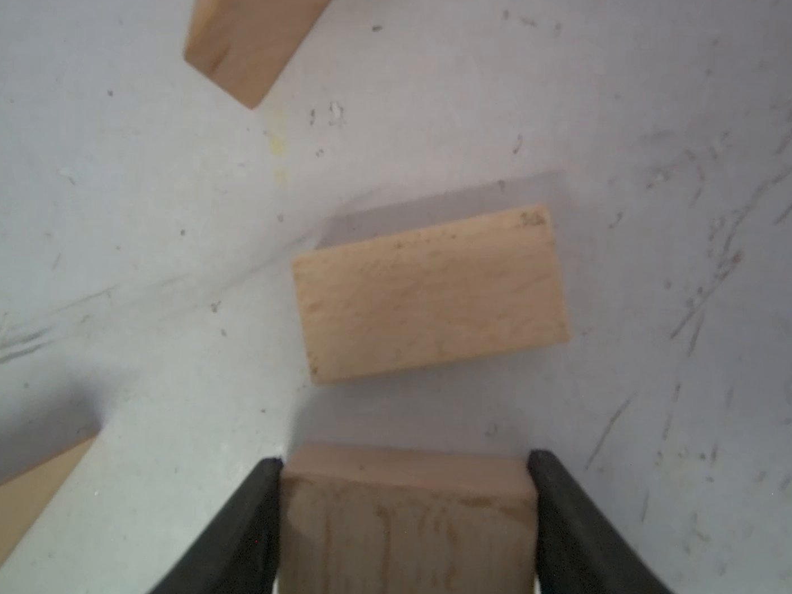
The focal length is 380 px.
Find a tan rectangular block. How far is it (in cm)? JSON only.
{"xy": [451, 292], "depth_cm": 8.5}
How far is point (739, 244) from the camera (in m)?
0.09
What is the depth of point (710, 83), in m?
0.09
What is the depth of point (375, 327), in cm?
8.7
